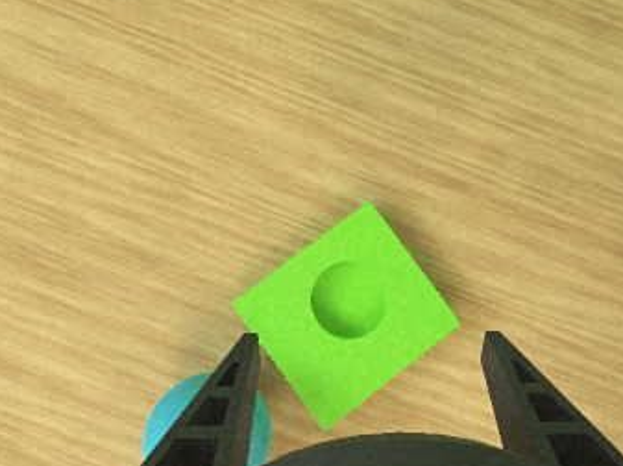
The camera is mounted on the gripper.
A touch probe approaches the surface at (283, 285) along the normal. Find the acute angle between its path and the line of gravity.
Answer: 0 deg
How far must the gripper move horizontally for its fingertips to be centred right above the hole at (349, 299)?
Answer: 0.002 m
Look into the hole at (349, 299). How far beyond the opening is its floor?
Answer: 0.010 m
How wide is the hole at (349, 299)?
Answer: 0.039 m
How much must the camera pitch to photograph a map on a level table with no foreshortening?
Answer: 2 deg
